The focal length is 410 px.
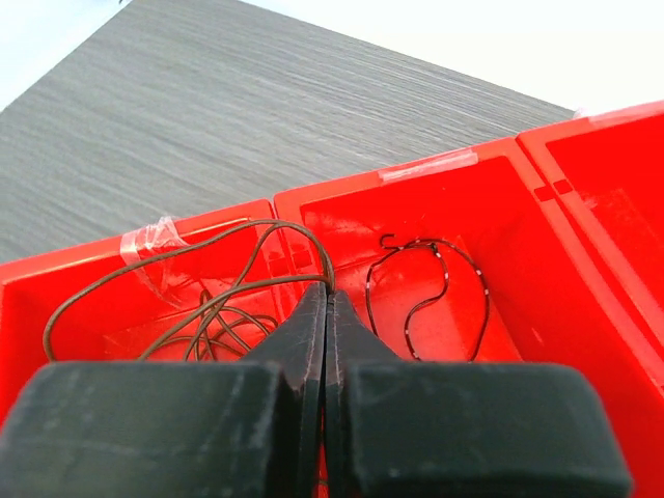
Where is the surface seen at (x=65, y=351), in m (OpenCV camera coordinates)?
(-0.130, 0.050, 0.196)

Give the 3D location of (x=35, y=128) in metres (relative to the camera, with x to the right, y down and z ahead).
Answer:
(-0.219, -0.089, 0.296)

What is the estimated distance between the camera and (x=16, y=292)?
170 mm

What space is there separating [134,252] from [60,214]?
12.9 cm

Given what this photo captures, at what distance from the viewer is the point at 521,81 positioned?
1.069ft

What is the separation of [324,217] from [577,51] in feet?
0.858

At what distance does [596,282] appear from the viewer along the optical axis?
0.535ft

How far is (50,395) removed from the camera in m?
0.033

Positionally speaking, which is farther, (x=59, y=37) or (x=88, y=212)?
(x=59, y=37)

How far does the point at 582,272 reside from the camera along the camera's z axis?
165 mm

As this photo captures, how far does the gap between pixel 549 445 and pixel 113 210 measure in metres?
0.286

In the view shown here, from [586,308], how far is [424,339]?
0.274 ft

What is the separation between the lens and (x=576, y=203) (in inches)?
6.94

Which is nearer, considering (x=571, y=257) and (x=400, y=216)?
(x=571, y=257)

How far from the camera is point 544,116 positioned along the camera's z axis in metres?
0.306

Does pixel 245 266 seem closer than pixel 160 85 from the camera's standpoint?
Yes

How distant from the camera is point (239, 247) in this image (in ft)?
0.639

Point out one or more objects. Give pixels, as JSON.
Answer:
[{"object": "brown cable", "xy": [208, 311]}, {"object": "dark cable", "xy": [446, 271]}]
